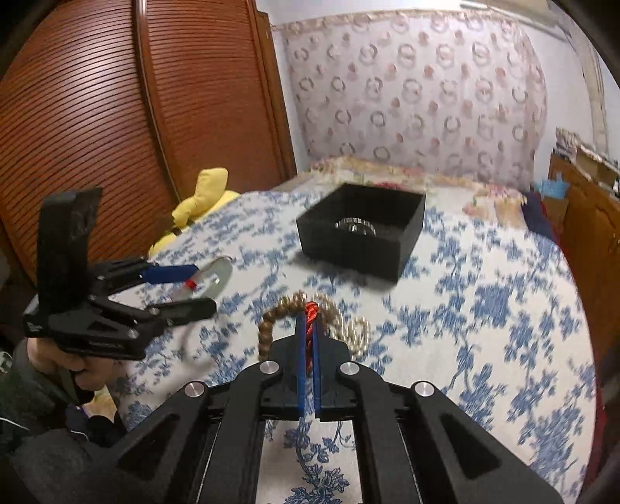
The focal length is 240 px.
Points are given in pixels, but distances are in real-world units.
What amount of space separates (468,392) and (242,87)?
1.373 metres

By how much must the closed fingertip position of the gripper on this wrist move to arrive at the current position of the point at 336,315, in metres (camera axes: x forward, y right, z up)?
(0.096, 0.026, -0.015)

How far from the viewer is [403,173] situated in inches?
49.29

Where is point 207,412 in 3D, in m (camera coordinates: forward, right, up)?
(0.061, -0.033, -0.049)

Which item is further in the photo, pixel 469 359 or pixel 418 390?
pixel 469 359

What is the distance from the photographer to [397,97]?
60.20 inches

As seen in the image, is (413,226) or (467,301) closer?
(467,301)

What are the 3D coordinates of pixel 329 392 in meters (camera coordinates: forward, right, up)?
(0.071, 0.007, -0.043)

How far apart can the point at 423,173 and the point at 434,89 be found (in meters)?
0.912

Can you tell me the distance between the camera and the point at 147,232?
2.584 ft

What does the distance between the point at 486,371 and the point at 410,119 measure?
2.054 metres

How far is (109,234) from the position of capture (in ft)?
2.086

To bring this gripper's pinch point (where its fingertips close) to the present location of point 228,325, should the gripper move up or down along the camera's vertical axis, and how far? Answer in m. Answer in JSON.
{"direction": "down", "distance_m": 0.031}

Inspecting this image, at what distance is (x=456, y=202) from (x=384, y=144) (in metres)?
1.187

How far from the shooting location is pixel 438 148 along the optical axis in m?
1.631

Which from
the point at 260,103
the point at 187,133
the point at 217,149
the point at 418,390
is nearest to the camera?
the point at 418,390

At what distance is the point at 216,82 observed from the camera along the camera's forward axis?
2.662 feet

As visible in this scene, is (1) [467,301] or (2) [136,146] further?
(2) [136,146]

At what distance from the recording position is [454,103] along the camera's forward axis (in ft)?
4.314

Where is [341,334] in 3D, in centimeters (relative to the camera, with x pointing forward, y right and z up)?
(20.4, 2.9, -6.4)

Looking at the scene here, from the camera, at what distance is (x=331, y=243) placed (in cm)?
27.0

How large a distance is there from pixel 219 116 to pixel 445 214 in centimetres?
103.6

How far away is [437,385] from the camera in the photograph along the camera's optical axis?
151 mm

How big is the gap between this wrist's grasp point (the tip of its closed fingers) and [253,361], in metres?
0.103

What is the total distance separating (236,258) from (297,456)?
0.271 meters

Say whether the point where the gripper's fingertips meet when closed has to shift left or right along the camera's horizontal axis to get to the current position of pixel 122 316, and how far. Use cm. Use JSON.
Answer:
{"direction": "left", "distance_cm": 12.7}

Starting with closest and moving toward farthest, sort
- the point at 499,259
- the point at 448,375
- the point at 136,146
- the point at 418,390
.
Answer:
1. the point at 418,390
2. the point at 448,375
3. the point at 499,259
4. the point at 136,146
